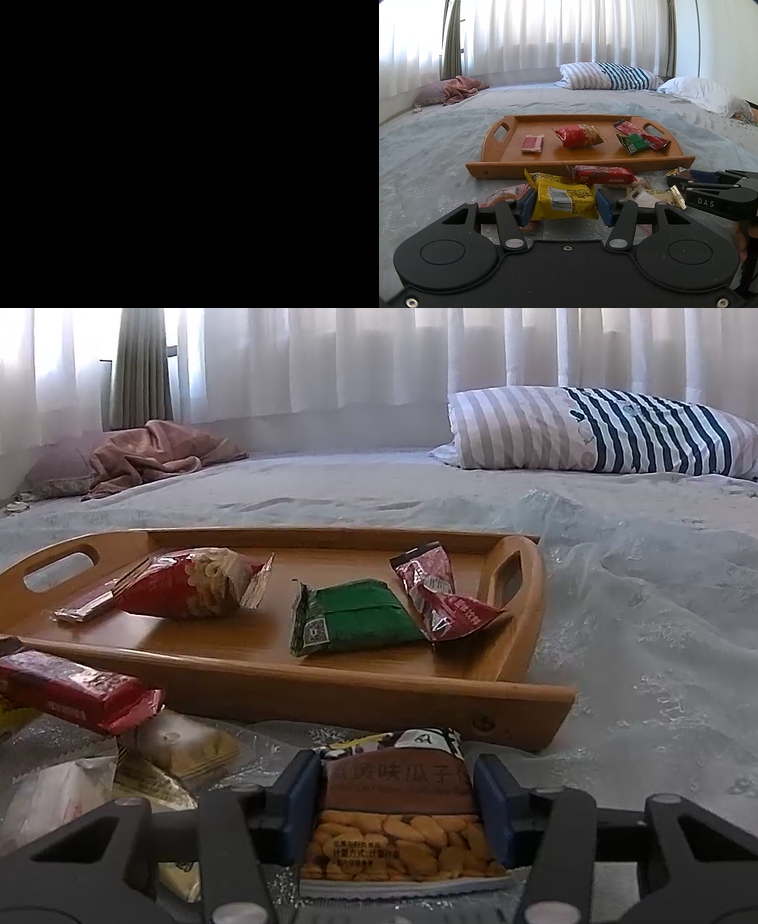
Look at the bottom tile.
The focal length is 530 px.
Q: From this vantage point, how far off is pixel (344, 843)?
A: About 0.111 m.
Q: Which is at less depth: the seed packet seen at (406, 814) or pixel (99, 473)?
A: The seed packet seen at (406, 814).
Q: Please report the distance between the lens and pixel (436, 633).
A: About 0.250 m.
